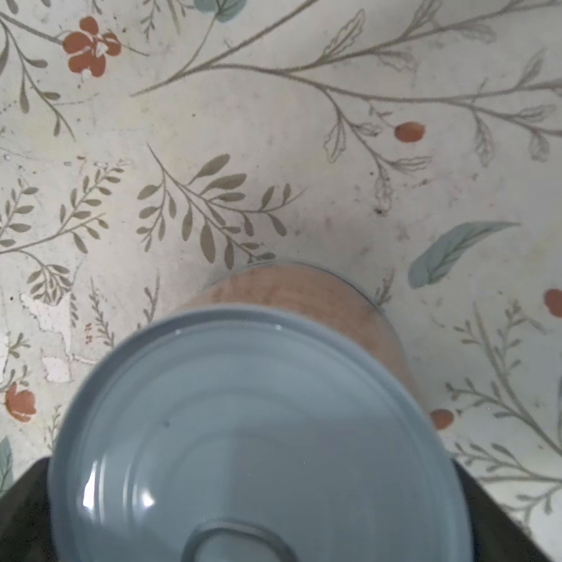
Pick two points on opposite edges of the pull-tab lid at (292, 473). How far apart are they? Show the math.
True size: about 7.0 cm
Edges: (49, 473), (454, 473)
Size in the image = 454 - 49 = 405 px
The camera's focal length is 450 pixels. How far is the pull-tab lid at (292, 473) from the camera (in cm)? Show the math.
Depth = focal length * true size / size in the image = 450 * 7.0 / 405 = 7.8 cm
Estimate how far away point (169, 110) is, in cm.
14.3
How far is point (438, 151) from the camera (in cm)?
12.8
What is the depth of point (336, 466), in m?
0.075
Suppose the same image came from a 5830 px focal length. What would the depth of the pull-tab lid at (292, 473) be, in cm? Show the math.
Depth = focal length * true size / size in the image = 5830 * 7.0 / 405 = 100.8 cm
